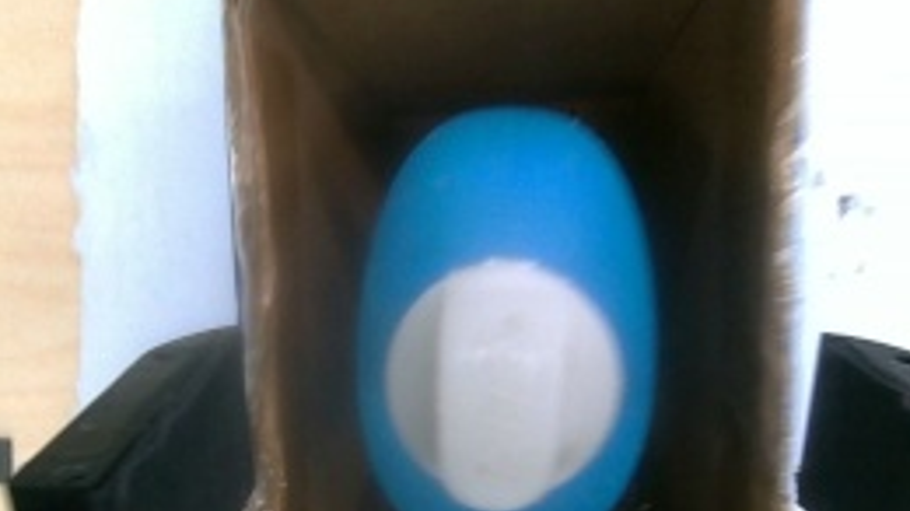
Query: Compared with the spot now at the image centre, does the open cardboard box at [306, 428] slip out of the picture earlier or later when the camera turns left?
Result: later
Query: To crop the white cap at [502, 379] out of the photo while keeping the blue bottle at [512, 218], which edge should you trim from: top or bottom?
Result: bottom
Query: If a marble started at the open cardboard box at [306, 428] and rolled straight toward the left edge of the photo, would it cross the photo's centre line?
Result: no
